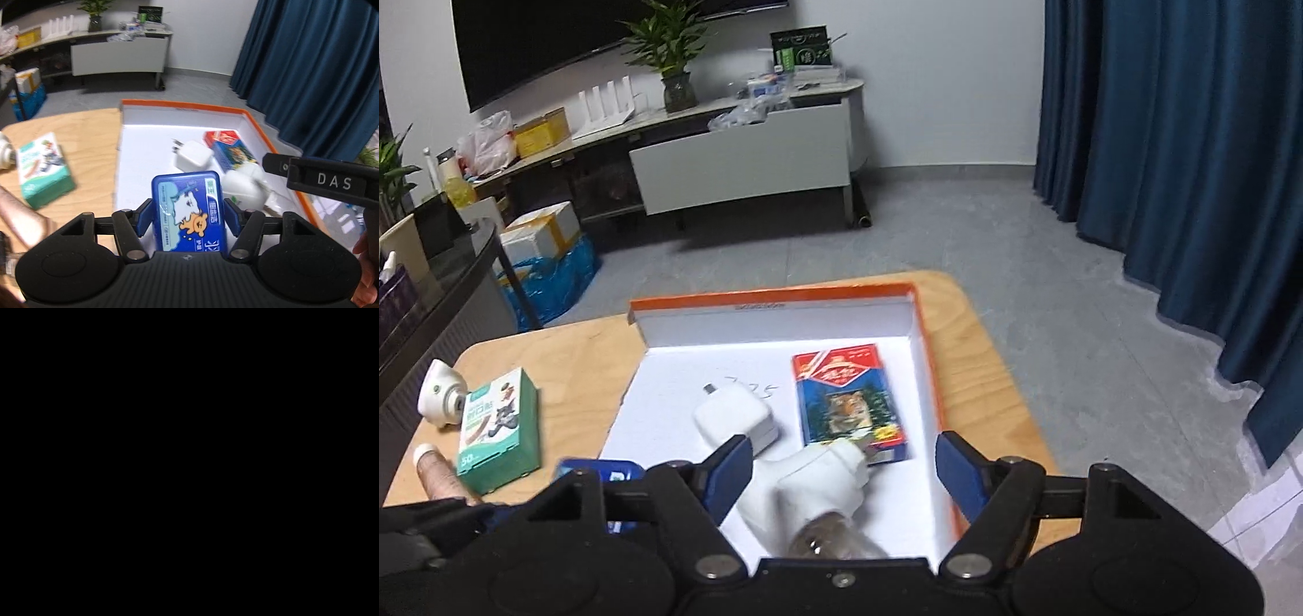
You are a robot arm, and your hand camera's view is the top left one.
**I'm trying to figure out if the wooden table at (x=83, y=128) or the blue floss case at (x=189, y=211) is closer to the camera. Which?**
blue floss case

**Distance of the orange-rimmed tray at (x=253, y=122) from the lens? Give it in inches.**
11.7

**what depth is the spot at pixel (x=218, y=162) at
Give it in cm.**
26.6

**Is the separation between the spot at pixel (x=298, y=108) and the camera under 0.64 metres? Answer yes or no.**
no

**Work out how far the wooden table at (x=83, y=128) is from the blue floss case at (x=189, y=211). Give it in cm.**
25.0

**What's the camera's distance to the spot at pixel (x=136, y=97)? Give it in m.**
1.113

